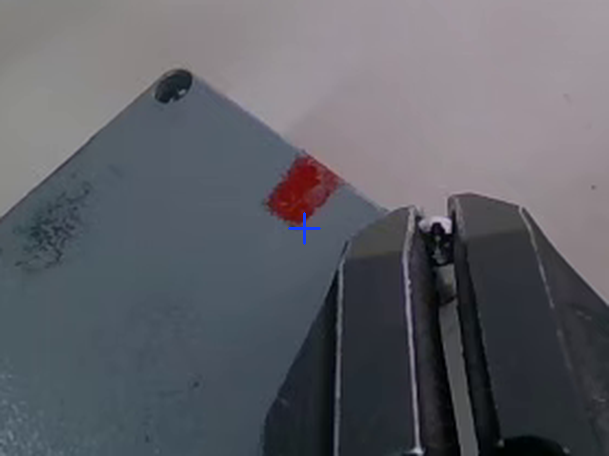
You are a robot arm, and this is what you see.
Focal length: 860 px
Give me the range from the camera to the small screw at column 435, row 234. Around 109 mm
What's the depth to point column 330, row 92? Around 209 mm
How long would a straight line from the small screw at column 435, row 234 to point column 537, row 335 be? Around 41 mm
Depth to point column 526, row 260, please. Around 78 mm
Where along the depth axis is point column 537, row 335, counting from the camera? Around 69 mm
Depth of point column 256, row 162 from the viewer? Around 138 mm
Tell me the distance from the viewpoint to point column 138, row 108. Around 152 mm
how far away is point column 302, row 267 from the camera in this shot Around 123 mm
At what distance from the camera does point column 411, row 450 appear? Around 62 mm
